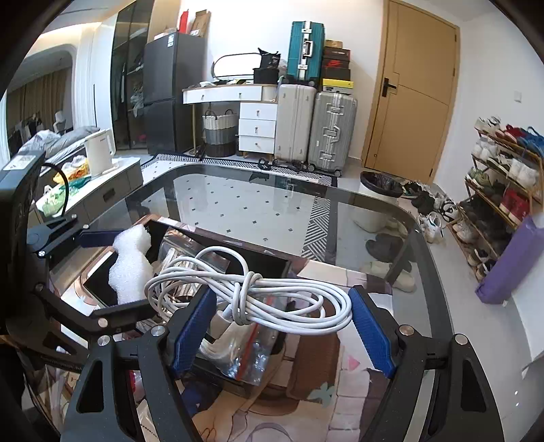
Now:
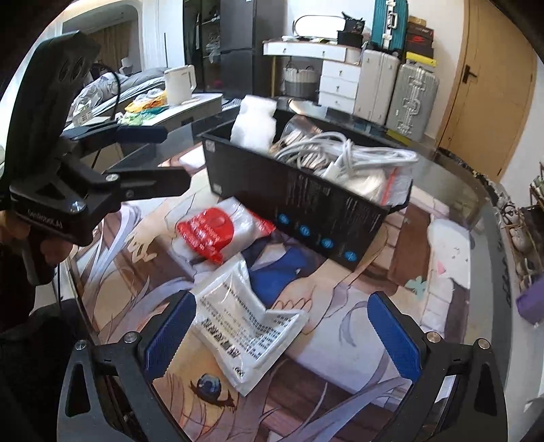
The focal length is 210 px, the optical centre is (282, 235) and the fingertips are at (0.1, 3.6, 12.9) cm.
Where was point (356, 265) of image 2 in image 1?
[251, 391]
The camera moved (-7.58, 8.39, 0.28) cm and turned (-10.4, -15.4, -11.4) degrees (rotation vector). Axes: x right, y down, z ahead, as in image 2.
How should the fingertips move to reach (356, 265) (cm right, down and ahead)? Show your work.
Same point in image 1: (251, 391)
Lens distortion: too large to triangulate
Depth ≈ 16.8 cm
Right of the camera ≈ 6.3 cm
Down from the camera ≈ 2.5 cm
Offset = (right, down, depth) - fingertips = (6.3, 2.5, 16.8) - (0.1, 3.6, 12.9) = (6.2, -1.1, 3.9) cm
Would closing now pinch that exact spot? no
